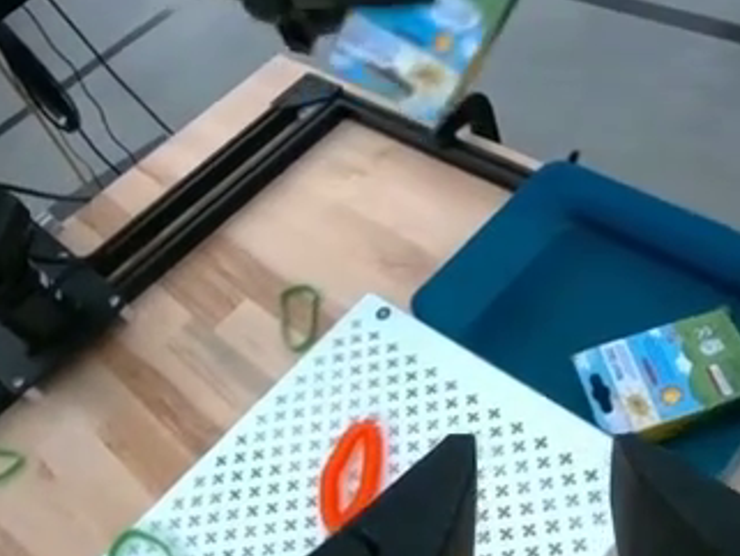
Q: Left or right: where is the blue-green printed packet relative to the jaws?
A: left
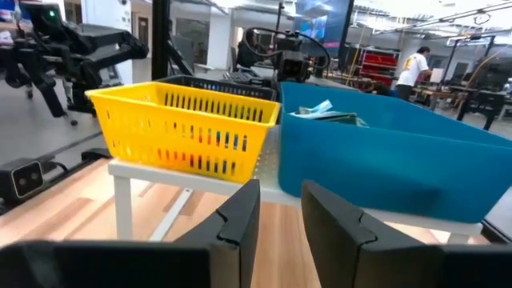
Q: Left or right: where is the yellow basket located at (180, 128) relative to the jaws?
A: left
